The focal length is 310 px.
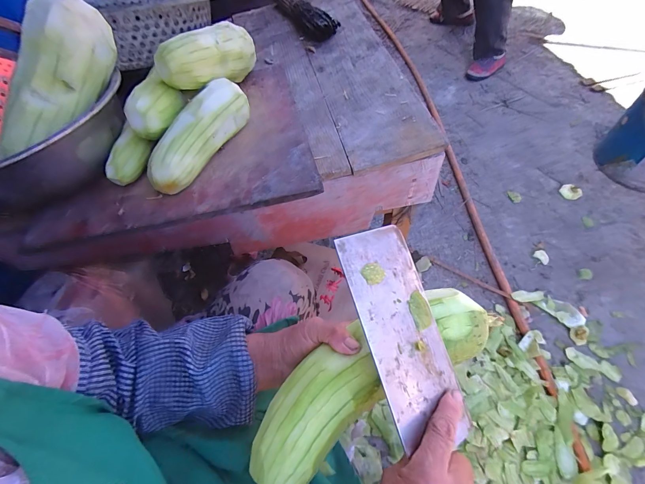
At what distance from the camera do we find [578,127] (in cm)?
125.7

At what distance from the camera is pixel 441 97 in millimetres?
1426

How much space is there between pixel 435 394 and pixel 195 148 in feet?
1.334

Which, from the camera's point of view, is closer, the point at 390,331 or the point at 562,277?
the point at 390,331

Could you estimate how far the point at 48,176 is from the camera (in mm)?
387

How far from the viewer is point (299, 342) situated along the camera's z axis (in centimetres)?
33.0

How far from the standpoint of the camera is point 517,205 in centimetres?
105.0

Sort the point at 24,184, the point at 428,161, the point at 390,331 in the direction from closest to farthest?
the point at 390,331, the point at 24,184, the point at 428,161

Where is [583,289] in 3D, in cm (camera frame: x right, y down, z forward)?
(73.1, 13.2, 87.1)

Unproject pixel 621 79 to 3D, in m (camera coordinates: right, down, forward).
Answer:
(1.297, -0.703, 1.349)

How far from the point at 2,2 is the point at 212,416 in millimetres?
894

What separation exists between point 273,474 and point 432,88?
162.3 cm

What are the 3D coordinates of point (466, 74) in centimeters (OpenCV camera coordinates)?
(70.4, -81.8, 152.3)

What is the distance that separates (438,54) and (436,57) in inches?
1.76

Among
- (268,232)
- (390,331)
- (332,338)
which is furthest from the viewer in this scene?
(268,232)

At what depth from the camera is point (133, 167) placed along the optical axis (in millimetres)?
435

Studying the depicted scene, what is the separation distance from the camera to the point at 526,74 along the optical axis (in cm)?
150.7

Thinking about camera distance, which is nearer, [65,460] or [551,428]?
[65,460]

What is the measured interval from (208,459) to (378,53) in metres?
0.735

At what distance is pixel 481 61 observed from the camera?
1.509 meters

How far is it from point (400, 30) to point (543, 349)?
6.098 feet

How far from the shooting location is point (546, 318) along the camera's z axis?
82.7 centimetres

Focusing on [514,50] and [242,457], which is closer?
[242,457]
